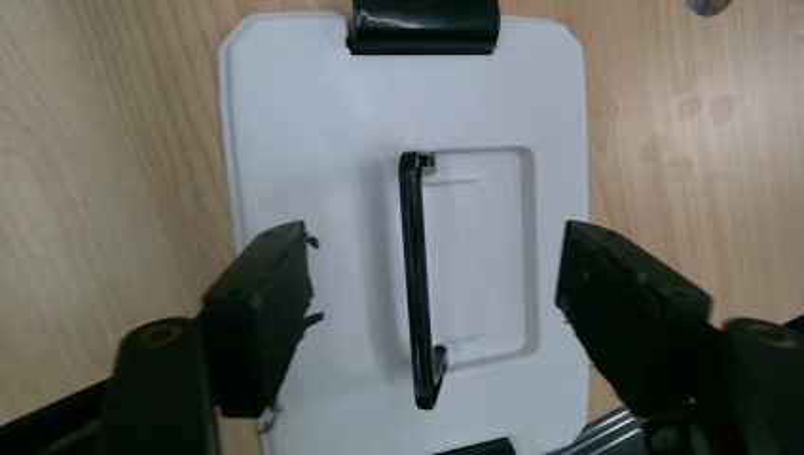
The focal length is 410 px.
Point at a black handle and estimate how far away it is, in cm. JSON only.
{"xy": [414, 275], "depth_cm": 16.7}
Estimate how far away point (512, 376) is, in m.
0.222
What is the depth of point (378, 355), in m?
0.200
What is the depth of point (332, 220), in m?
0.186
